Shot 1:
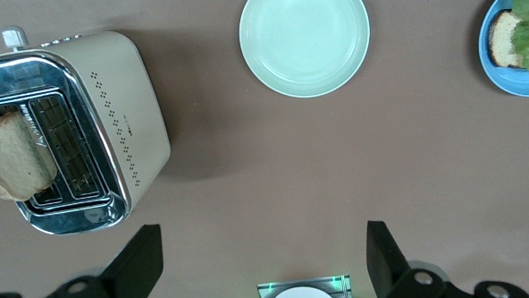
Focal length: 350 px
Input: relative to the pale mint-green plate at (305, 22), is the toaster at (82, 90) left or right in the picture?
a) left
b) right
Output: a
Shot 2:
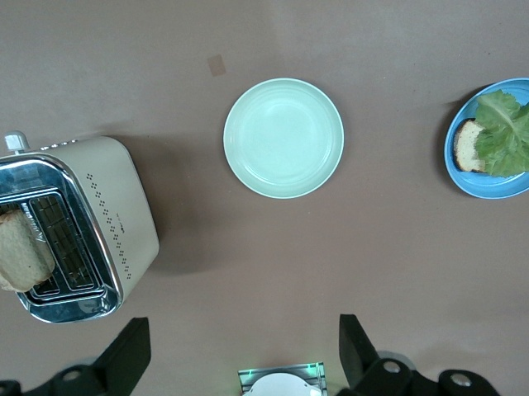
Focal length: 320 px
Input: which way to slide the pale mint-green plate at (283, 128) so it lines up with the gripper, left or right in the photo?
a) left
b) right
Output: a
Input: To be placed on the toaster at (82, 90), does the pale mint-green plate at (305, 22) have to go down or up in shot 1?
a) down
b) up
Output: a
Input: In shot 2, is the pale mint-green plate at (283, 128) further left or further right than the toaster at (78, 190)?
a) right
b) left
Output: a
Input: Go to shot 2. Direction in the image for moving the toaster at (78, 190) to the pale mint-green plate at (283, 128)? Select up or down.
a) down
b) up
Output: b
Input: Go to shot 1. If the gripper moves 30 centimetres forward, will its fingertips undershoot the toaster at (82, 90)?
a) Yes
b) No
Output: b
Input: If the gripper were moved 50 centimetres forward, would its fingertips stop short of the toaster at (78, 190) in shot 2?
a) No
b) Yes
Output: a
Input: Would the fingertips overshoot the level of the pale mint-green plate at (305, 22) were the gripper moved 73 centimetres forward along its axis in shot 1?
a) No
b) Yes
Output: b
